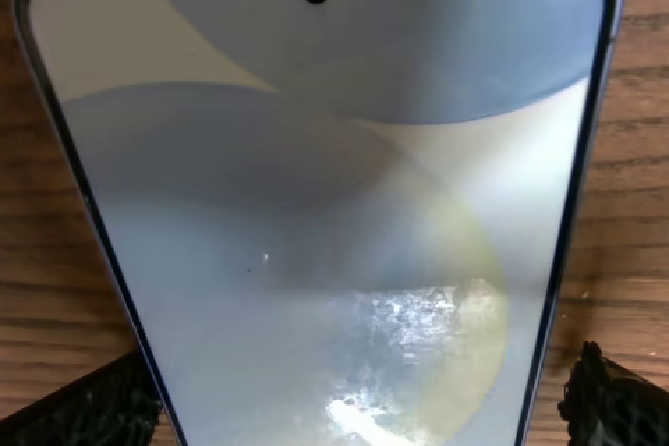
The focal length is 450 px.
end effector line-up move for the phone near x=325, y=116 (centimetres) ... left by 1, up by 6
depth to the phone near x=325, y=116 (centimetres) ... 6
